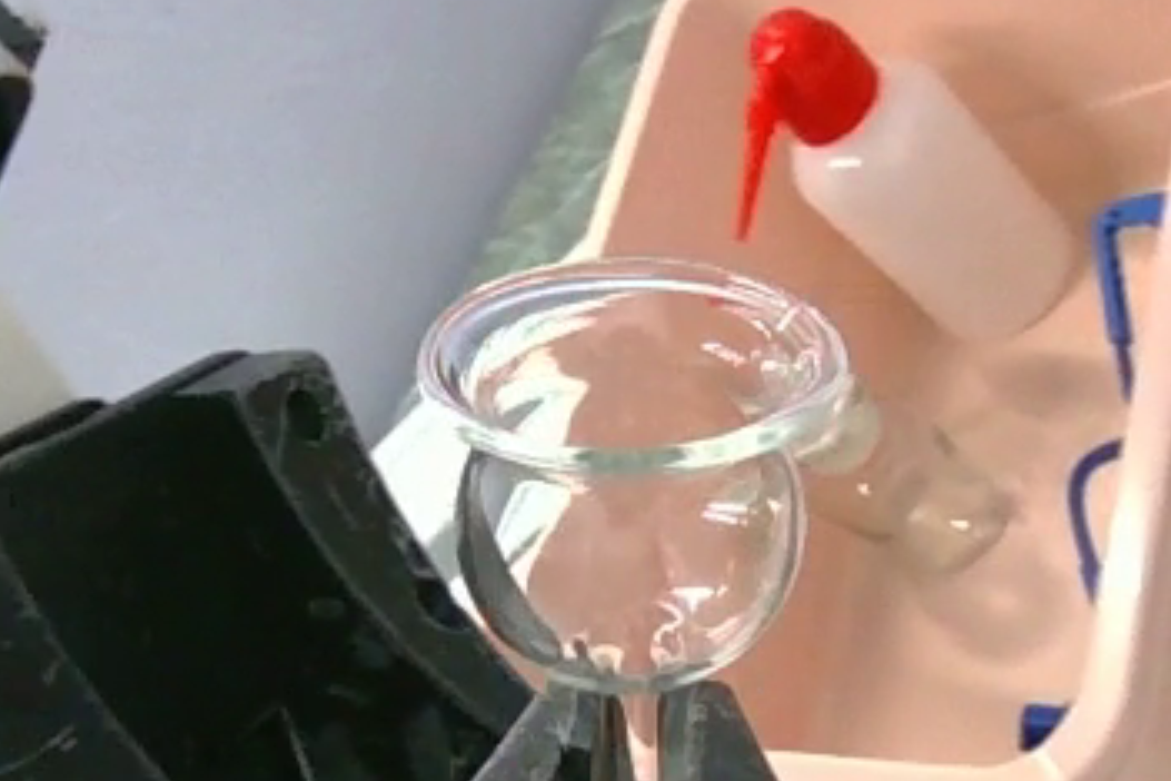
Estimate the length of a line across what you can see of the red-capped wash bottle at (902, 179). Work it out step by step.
Actual span ≈ 6.0 cm
Endpoints: (867, 255), (946, 85)
Span in the image = sqrt((946 - 867)^2 + (255 - 85)^2) = 187 px
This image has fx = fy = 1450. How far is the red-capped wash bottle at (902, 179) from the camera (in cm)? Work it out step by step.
Distance = focal length * actual span / span in the image = 1450 * 6.0 / 187 = 46.5 cm
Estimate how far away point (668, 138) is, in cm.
49.0
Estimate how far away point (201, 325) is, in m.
0.73
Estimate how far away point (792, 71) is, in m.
0.45
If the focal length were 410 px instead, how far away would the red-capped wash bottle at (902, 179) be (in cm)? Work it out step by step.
Distance = focal length * actual span / span in the image = 410 * 6.0 / 187 = 13.2 cm
